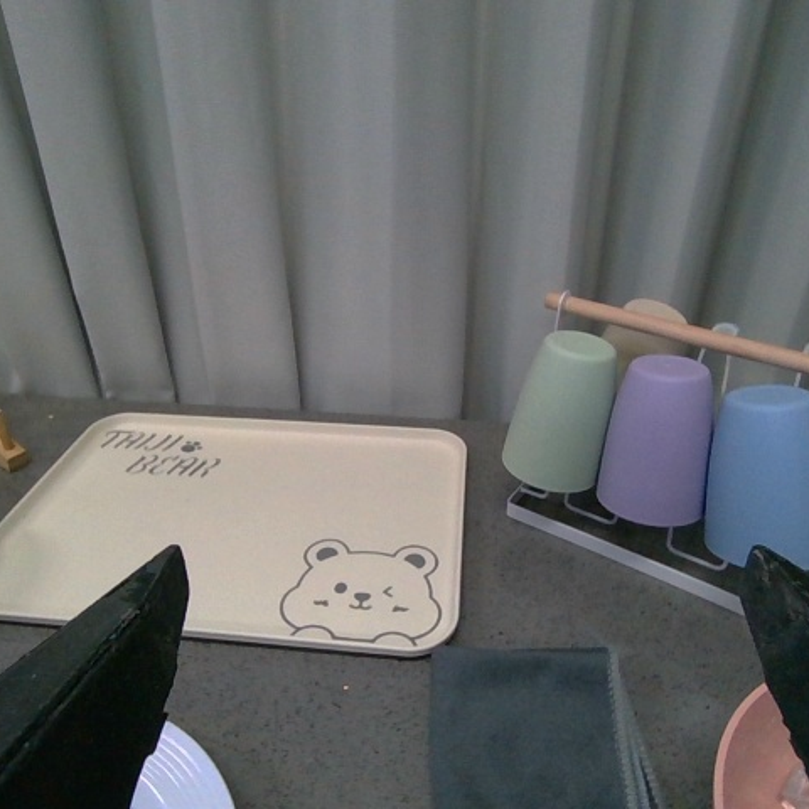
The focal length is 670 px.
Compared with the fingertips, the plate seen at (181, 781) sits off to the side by 4.7 inches left.
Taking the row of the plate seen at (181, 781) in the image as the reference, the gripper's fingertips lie above it.
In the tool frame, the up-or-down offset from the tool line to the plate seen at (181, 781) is 10.4 inches down.
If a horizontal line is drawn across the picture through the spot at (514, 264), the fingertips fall below it.
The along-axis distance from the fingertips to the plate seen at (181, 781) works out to 4.9 inches.
